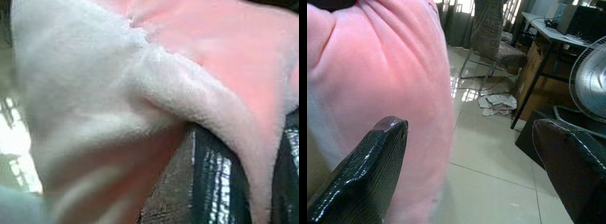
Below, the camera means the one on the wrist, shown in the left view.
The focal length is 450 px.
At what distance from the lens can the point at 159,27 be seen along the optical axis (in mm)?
142

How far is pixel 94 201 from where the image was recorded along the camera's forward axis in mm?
119

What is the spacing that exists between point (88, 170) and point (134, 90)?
0.088 feet

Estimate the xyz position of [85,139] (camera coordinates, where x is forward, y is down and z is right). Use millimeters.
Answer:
(120, 7, -16)

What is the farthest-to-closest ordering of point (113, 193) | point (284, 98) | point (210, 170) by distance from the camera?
point (113, 193), point (284, 98), point (210, 170)

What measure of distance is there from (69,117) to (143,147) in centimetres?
4.1

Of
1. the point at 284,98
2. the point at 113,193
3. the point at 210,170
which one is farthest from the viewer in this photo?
the point at 113,193

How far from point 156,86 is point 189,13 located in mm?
69

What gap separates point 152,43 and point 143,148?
3.7 centimetres

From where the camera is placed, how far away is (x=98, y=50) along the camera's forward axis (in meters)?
0.139

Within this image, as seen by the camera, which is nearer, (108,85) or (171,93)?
(171,93)

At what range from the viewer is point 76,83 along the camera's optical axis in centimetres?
14.0

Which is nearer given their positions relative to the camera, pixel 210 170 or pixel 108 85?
pixel 210 170

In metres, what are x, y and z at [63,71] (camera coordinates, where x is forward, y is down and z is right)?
(0.150, -0.013, -0.028)

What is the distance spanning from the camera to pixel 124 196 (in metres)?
0.112

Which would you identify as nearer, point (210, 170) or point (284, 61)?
point (210, 170)

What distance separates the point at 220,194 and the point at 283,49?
57mm

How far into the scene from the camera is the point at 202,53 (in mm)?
112

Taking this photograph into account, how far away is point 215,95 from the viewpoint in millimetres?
75

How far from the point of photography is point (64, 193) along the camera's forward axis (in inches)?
5.05

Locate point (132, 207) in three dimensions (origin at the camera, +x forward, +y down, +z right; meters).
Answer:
(0.112, 0.023, -0.004)

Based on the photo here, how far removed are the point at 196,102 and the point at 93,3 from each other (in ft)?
0.358

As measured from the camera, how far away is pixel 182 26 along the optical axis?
0.138 metres
